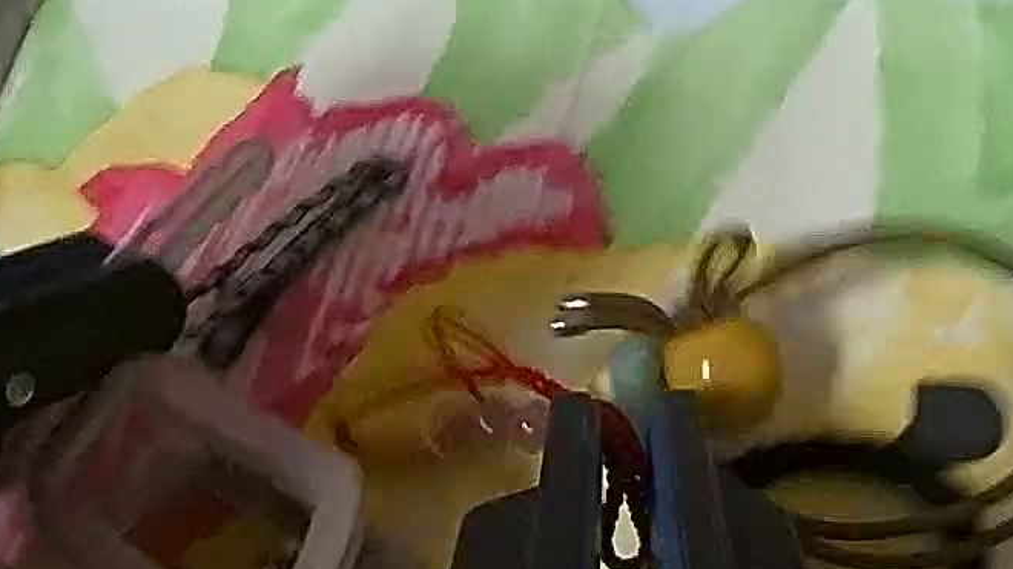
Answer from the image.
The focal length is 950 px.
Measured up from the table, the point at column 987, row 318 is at 0.0cm.
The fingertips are 1.6cm off the table.
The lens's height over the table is 13.8cm.
